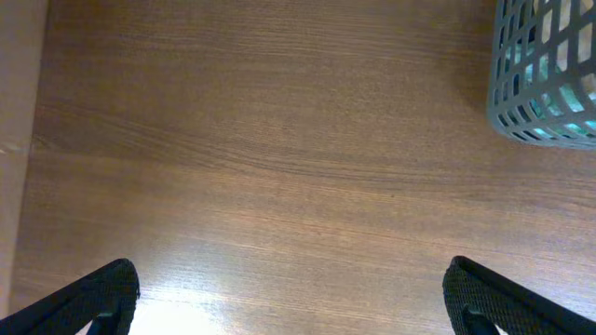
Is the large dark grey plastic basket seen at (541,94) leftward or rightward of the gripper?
right

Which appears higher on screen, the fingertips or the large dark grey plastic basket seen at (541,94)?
the large dark grey plastic basket seen at (541,94)

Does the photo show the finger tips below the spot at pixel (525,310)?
no

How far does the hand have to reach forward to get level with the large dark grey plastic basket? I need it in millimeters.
around 178 millimeters

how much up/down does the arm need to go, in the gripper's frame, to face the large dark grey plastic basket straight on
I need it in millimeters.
up 18 millimeters

